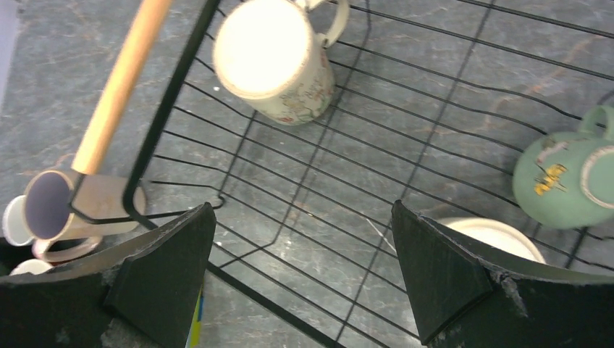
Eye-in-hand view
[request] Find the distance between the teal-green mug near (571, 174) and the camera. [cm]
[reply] I'd say 25.5 cm.
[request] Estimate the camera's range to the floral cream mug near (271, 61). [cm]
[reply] The depth is 28.7 cm.
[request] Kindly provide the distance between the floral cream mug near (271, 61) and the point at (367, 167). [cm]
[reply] ~17.2 cm
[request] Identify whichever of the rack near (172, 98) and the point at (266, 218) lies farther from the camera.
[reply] The point at (266, 218) sits farther back.
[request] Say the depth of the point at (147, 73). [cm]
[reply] The depth is 50.0 cm.
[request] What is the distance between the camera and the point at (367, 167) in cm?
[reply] It's 38.4 cm away.
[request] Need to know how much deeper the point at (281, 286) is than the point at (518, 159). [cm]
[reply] Approximately 6.0 cm.
